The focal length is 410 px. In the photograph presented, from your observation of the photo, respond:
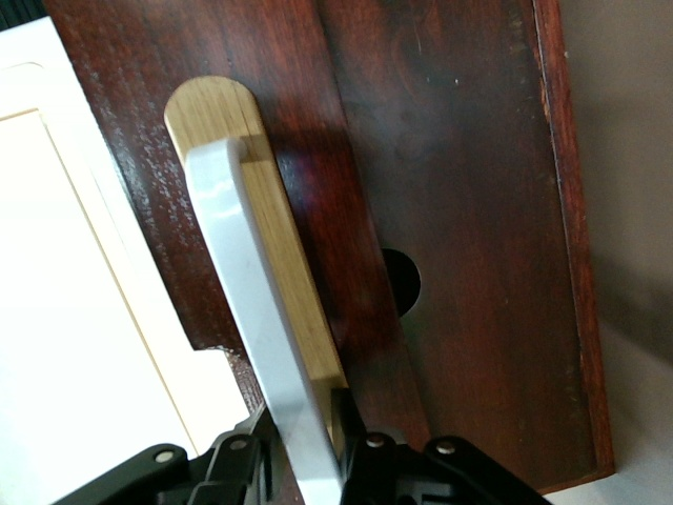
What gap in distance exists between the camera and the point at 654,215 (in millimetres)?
171

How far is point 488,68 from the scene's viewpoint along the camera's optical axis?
19.5 cm

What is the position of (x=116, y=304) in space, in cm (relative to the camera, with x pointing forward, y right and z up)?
(22.5, -12.4, -2.6)

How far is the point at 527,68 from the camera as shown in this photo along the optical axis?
0.195 meters

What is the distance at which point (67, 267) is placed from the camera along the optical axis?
0.219 metres

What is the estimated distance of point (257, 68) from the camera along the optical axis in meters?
0.131

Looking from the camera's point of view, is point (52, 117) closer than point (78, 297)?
Yes

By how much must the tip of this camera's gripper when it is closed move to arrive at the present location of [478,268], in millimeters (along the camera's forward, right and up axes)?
(57, 87, 47)

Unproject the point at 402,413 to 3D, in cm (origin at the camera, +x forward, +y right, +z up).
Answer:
(17.4, 2.7, -6.7)

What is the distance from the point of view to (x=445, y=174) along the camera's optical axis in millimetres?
207

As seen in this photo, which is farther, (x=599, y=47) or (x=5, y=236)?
(x=5, y=236)

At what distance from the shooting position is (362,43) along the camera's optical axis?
0.190 metres

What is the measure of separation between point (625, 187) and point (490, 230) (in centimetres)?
6.1

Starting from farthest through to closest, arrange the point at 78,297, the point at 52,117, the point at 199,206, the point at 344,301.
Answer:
the point at 78,297 → the point at 52,117 → the point at 344,301 → the point at 199,206

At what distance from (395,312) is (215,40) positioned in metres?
0.114

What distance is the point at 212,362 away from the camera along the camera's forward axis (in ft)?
0.771

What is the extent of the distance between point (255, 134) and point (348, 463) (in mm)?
101

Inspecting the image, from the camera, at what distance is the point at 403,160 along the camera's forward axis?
205 millimetres

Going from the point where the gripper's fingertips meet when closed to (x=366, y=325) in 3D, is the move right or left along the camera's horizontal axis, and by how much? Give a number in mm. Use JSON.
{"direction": "right", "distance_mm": 23}

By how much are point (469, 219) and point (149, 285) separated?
0.576ft

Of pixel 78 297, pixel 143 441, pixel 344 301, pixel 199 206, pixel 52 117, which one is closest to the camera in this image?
pixel 199 206

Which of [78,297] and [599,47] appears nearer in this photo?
[599,47]

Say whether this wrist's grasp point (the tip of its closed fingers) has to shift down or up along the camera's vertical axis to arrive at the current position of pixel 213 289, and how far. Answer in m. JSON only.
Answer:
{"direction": "up", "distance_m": 0.041}

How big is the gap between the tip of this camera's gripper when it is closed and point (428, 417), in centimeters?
11.3

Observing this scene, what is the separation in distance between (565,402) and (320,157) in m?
0.214

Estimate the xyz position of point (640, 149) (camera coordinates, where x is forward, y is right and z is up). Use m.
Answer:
(0.167, 0.124, 0.045)

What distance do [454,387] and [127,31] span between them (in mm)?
229
